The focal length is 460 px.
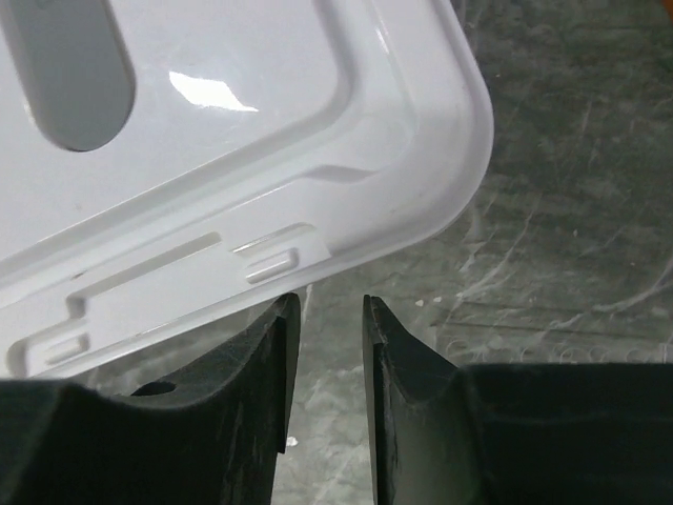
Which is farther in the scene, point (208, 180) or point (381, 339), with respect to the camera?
point (208, 180)

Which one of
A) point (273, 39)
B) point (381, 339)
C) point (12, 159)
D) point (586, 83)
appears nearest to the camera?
point (381, 339)

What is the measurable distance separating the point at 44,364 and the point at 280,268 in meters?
0.09

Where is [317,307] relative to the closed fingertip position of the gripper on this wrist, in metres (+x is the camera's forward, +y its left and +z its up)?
(0.140, 0.010, -0.017)

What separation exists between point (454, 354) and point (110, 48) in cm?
22.6

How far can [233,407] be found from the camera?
72 millimetres

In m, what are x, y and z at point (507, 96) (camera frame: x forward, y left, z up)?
(0.266, -0.101, 0.092)

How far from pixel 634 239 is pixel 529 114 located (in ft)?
0.30

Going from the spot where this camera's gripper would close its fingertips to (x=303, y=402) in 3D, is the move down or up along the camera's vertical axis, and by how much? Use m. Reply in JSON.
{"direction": "down", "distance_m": 0.077}

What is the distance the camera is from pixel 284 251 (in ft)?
0.42

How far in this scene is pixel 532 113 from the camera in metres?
0.26

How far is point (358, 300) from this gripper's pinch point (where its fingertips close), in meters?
0.14

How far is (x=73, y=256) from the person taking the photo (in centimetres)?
14.3

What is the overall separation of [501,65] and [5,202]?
255mm

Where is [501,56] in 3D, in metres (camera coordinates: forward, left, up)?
(0.267, -0.098, 0.117)

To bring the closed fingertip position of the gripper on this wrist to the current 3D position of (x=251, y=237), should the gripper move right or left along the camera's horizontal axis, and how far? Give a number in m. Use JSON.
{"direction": "left", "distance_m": 0.022}

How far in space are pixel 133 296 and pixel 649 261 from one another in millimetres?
260

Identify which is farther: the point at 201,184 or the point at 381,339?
the point at 201,184

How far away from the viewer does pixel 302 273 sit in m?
0.13

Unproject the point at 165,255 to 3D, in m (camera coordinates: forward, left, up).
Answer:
(0.136, 0.050, -0.001)

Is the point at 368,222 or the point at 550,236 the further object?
the point at 550,236

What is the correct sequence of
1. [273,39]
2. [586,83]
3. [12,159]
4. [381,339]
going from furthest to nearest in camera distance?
[586,83], [12,159], [273,39], [381,339]

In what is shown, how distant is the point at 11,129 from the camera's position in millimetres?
147

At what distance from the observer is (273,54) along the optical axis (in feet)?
0.41

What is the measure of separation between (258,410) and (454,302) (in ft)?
0.66

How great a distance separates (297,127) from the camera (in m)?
0.12

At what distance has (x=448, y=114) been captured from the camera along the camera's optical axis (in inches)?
4.52
